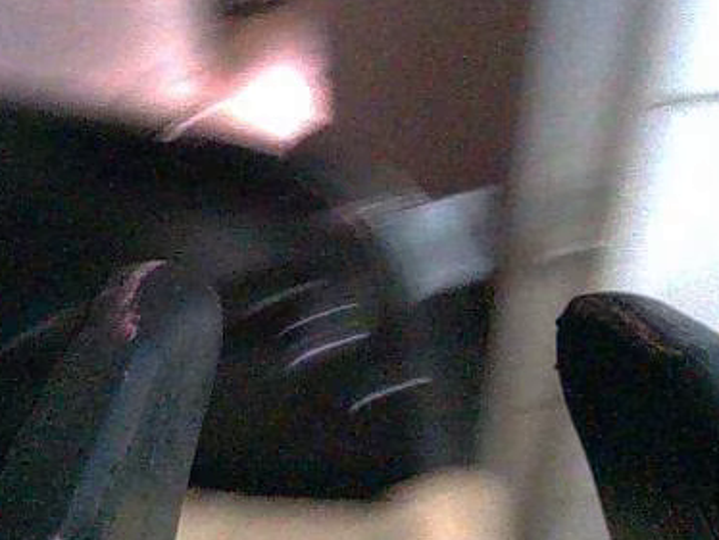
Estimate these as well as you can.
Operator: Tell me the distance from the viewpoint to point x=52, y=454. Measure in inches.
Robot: 2.5 in
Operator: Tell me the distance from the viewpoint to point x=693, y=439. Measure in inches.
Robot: 2.9 in
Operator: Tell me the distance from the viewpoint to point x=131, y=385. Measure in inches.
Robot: 2.7 in
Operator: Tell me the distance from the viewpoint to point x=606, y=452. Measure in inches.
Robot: 3.6 in
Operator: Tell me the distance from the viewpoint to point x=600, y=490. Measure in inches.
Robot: 3.7 in
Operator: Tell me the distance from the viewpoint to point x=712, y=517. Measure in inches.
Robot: 2.7 in
